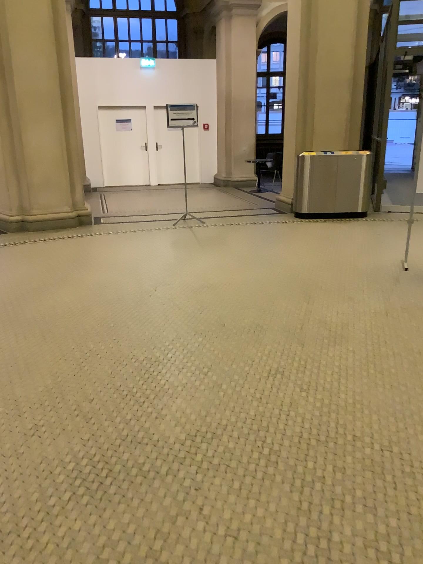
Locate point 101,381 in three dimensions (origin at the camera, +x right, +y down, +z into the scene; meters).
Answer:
(-0.63, 0.60, 2.69)

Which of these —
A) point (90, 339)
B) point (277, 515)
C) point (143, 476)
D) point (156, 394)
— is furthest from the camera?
point (90, 339)

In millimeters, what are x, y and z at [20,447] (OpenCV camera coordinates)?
(-868, 780, 2133)

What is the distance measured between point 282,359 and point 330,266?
81.8 inches

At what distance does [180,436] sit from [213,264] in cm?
280

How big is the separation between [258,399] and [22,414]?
1.22 m

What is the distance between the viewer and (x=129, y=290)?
13.5ft

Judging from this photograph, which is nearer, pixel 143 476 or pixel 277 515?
pixel 277 515

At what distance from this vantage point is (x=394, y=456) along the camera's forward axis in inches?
80.2

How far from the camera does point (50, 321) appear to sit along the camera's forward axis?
3.49 metres

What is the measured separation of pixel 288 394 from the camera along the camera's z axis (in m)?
2.52

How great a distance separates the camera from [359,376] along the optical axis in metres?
2.68

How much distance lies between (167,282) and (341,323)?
1.67m

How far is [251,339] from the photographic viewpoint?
3.18 meters

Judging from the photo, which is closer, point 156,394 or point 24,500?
point 24,500

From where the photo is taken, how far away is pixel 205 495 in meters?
1.83

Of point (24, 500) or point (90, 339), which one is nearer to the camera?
point (24, 500)

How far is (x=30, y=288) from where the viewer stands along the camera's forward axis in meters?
4.22

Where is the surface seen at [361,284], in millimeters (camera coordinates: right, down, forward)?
(1359, 76, 4227)

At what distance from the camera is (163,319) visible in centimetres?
352

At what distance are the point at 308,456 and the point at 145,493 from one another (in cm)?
71

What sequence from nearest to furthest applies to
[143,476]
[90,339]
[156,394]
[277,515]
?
[277,515]
[143,476]
[156,394]
[90,339]

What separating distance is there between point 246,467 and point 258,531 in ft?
1.09
